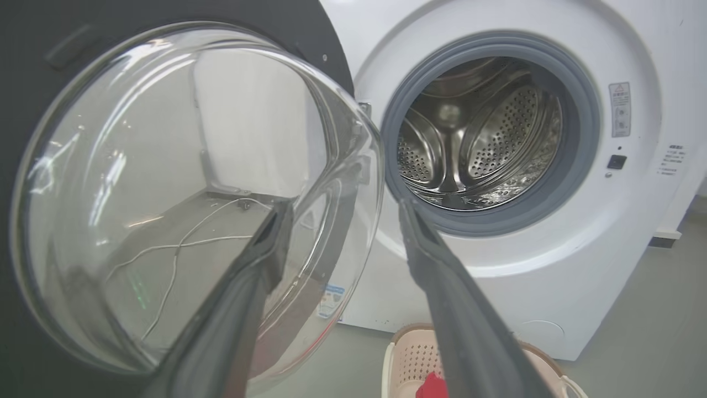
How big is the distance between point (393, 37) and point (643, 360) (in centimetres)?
92.4

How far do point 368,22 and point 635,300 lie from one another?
1.08 meters

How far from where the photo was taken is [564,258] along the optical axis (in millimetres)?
476

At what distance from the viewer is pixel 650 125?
376 mm

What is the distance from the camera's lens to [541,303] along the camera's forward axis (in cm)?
52.7

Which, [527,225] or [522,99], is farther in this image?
[522,99]

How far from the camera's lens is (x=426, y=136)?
0.82 meters

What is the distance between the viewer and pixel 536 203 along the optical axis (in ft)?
1.55

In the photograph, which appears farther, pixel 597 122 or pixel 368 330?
pixel 368 330

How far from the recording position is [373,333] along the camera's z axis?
26.56 inches

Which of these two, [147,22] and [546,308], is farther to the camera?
[546,308]

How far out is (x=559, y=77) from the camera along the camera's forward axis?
382 mm

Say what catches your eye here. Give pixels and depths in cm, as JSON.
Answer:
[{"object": "drum", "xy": [474, 148], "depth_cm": 81.6}]

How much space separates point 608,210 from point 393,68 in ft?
1.42

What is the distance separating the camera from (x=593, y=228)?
0.46m

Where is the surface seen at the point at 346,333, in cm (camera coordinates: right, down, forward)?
(-1.1, 35.3, 67.6)

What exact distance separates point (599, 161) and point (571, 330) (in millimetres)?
367

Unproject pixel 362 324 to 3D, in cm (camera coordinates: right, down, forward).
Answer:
(2.6, 32.1, 65.4)
